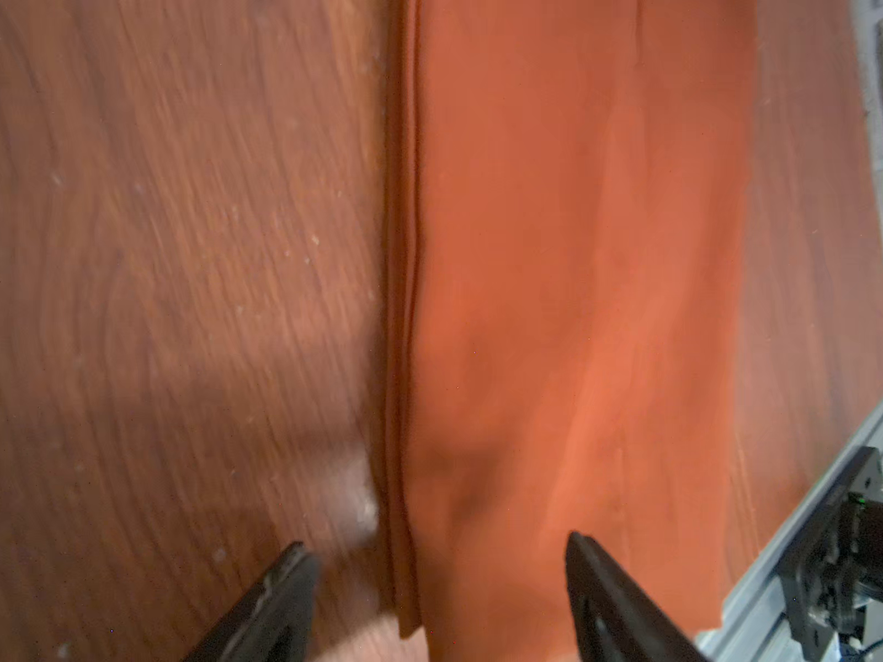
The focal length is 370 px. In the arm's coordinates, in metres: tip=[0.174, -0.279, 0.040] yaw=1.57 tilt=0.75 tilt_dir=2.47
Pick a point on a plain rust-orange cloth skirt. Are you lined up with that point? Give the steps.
Plain rust-orange cloth skirt: pixel (572, 111)
Going straight down, the gripper lands at: (411, 521)
Offset right in the image ≈ 0.069 m
Offset up in the image ≈ 0.143 m
Image right, in the arm's axes = (cos(yaw), sin(yaw)) = (cos(1.57), sin(1.57)) = (0.001, 1.000)
Image up, in the arm's axes = (-sin(yaw), cos(yaw)) = (-1.000, 0.001)
Move = offset right × image right + offset up × image up = 0.069 × (0.001, 1.000) + 0.143 × (-1.000, 0.001) = (-0.143, 0.069) m
Goal = tip + move = (0.174, -0.279) + (-0.143, 0.069) = (0.031, -0.210) m
Distance to move = √((-0.143)² + 0.069²) = 0.159 m
Lined up (within 0.02 m)? 0.159 ≥ 0.02, so no
